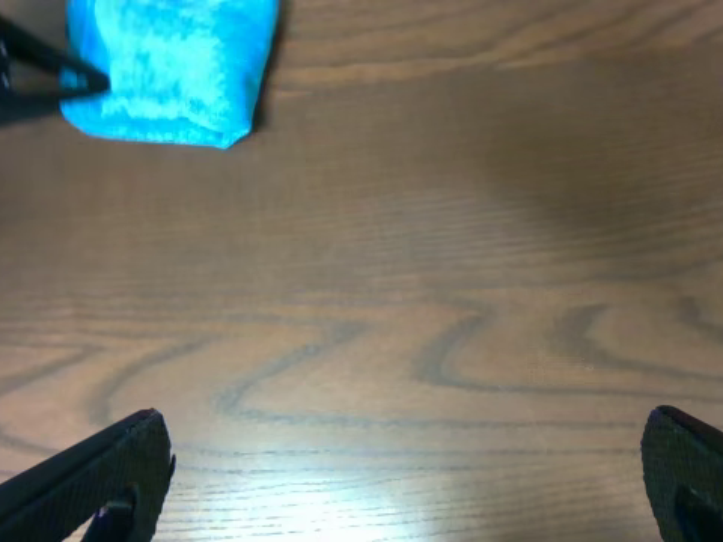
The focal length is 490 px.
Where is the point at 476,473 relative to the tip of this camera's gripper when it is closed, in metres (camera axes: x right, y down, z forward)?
(0.066, 0.093, 0.207)

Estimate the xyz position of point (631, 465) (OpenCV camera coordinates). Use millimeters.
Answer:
(165, 119, 286)

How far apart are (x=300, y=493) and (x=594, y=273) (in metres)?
0.24

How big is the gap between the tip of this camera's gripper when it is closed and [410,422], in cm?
23.1

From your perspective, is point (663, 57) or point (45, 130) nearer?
point (663, 57)

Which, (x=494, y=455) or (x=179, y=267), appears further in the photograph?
(x=179, y=267)

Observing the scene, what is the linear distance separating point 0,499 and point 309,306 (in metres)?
0.28

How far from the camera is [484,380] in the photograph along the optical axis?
31.1 centimetres

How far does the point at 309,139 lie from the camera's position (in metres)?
0.37

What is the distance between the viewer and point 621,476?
0.938ft

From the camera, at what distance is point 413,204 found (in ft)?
1.12

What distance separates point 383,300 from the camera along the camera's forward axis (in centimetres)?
33.4

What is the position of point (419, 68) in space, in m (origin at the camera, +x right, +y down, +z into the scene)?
(0.044, -0.151, 0.361)

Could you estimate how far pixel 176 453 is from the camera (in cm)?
34.1

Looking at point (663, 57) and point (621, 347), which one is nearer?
point (621, 347)

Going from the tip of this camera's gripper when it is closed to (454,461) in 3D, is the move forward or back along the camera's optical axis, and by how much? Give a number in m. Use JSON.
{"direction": "forward", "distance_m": 0.211}

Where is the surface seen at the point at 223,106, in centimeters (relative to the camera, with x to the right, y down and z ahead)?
(-9.7, -11.7, 35.3)

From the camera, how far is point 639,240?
0.31m

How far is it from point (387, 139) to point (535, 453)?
0.24 meters

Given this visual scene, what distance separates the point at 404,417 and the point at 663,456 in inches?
9.64

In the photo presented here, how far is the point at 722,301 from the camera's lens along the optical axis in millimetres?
292

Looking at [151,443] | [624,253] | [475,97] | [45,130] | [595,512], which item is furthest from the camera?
[45,130]

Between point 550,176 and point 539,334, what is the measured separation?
0.11 metres

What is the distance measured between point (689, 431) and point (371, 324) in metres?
0.26

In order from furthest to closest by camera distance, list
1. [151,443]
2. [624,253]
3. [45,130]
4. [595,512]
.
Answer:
[45,130], [624,253], [595,512], [151,443]

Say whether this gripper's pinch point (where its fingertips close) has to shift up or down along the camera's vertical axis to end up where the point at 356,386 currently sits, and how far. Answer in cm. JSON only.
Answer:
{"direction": "down", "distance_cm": 4.2}

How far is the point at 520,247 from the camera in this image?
323 millimetres
